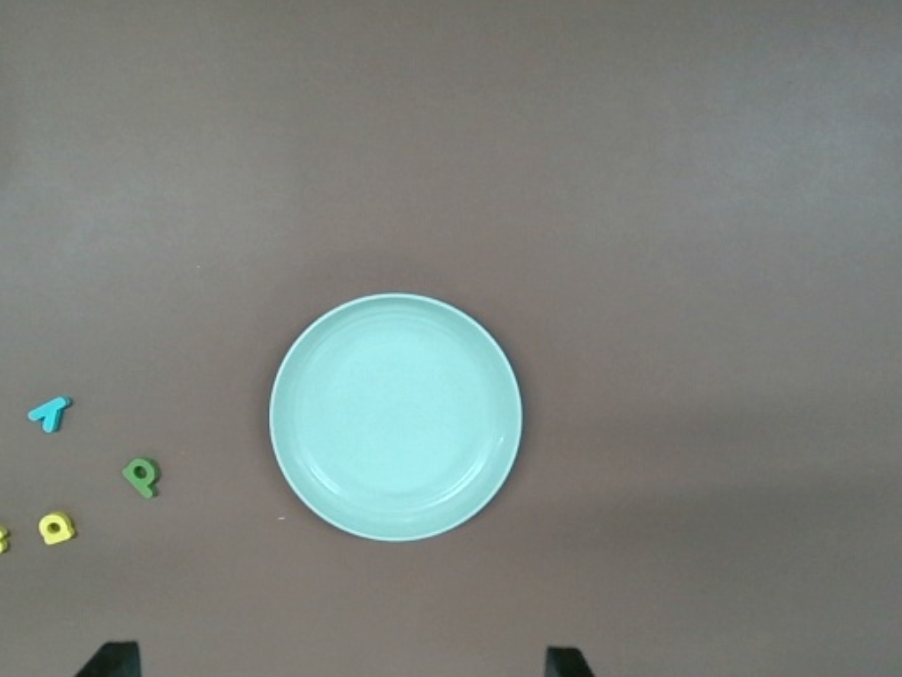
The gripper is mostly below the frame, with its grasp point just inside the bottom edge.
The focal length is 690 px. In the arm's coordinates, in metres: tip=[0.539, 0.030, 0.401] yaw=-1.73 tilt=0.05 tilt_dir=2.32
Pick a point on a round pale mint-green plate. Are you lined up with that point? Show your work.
Round pale mint-green plate: pixel (396, 392)
Going straight down, the gripper lands at: (392, 407)
Error right in the picture ≈ 0.003 m
Error up in the picture ≈ 0.013 m
Picture right, in the arm's axes = (cos(yaw), sin(yaw)) = (cos(-1.73), sin(-1.73)) = (-0.159, -0.987)
Picture up, in the arm's axes = (-sin(yaw), cos(yaw)) = (0.987, -0.159)
Move = error right · picture right + error up · picture up = 0.003 · (-0.159, -0.987) + 0.013 · (0.987, -0.159) = (0.012, -0.005) m
New position = tip + move = (0.539, 0.030) + (0.012, -0.005) = (0.551, 0.025) m
Distance to move = √(0.012² + (-0.005)²) = 0.013 m
Lined up (within 0.02 m)? 0.013 < 0.02, so yes
